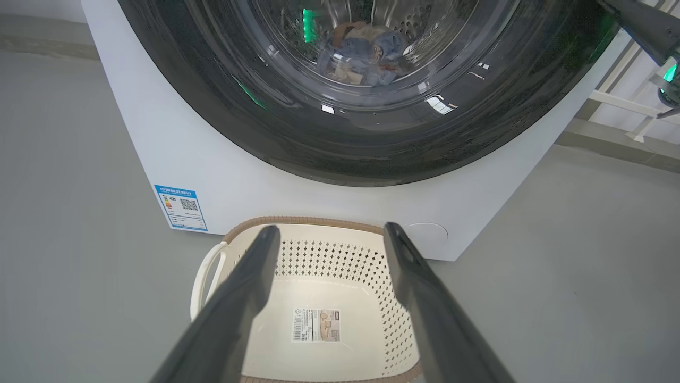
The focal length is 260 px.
What depth would a depth sensor at the camera report for the washing machine door at x=239, y=133? Give it in millimetres. Answer: It's 295 millimeters away.
How much greater is the camera distance to the blue energy sticker at x=181, y=206 than to the spot at pixel x=253, y=142? Give it in millimetres. Answer: Approximately 131 millimeters.
Checking: how far is the spot at pixel x=201, y=224 from my camera right now? Give it in millimetres. Answer: Roughly 467 millimeters from the viewpoint.
How far does the spot at pixel x=185, y=140 lie from the point of view of this shot? Give it in millimetres. Answer: Somewhere near 337 millimeters.
From this vantage point, how far off is the spot at pixel x=129, y=342? Give it in millimetres. Answer: Somewhere near 357 millimeters.
Please tell me the depth of the spot at pixel x=95, y=221 as seen from the camera. Give it in millimetres. Answer: Roughly 483 millimeters.
Where along the depth axis is the spot at pixel x=296, y=213, counting from the camera? Give it in millimetres. Answer: Somewhere near 436 millimeters.
Distance, the washing machine door at x=239, y=133 to the blue energy sticker at x=181, y=206? Give it in millimetres. Answer: I'd say 227 millimeters.
